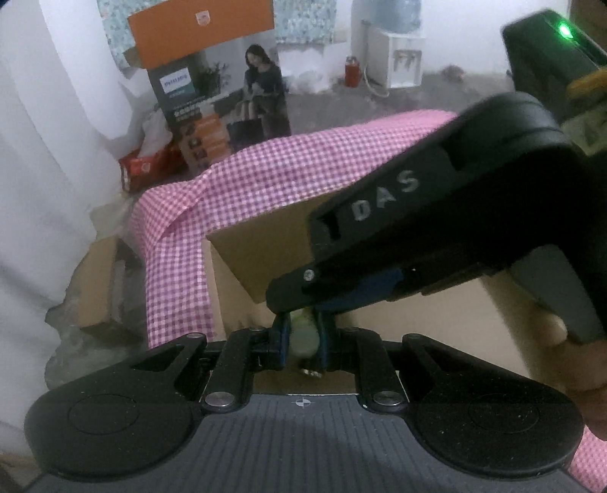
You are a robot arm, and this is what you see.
The distance between the lens and the pink checked cloth at (235,182) is 0.327 metres.
Pixel (110,91) lies at roughly 0.949 metres from the camera.
From the lens, pixel (224,259) is about 0.190 metres away.
Pixel (494,76) is at a depth of 1.527 metres.
Of pixel (516,363) and pixel (119,157), the one in front from the camera's view is pixel (516,363).
